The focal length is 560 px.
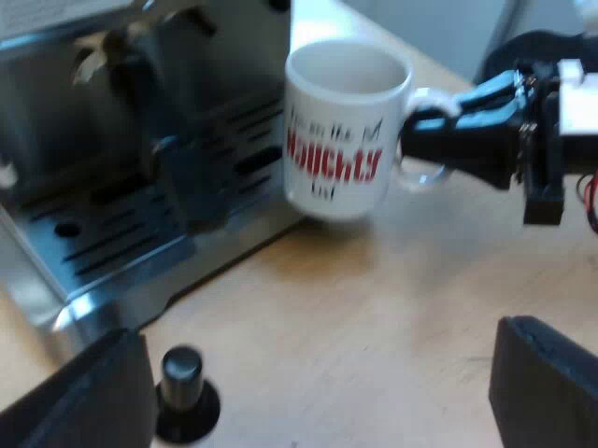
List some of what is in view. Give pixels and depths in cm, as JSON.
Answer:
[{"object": "steel espresso machine", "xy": [215, 65], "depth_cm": 48.7}, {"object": "black-knobbed tamper", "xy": [183, 392], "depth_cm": 34.8}]

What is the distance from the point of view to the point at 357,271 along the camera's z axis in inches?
19.61

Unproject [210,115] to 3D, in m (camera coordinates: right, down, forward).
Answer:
(-0.088, -0.113, 0.520)

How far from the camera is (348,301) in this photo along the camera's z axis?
0.473 metres

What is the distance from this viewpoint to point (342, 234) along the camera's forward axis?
20.68 inches

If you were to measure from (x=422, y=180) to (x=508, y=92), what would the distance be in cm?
9.6

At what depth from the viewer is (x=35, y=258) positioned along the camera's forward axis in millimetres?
393

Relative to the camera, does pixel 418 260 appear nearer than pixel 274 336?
No

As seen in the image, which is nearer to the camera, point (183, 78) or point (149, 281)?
point (149, 281)

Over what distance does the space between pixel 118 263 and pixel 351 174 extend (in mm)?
177

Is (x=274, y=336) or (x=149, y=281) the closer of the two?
(x=149, y=281)

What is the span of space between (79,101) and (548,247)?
1.429 ft

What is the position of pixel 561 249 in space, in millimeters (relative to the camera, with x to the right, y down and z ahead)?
(246, 11, 552)

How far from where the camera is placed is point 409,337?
459mm

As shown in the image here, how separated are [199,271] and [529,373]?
0.353m

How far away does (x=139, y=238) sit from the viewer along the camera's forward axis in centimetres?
41.5

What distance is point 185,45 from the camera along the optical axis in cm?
44.8

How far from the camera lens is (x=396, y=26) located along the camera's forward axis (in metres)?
2.038
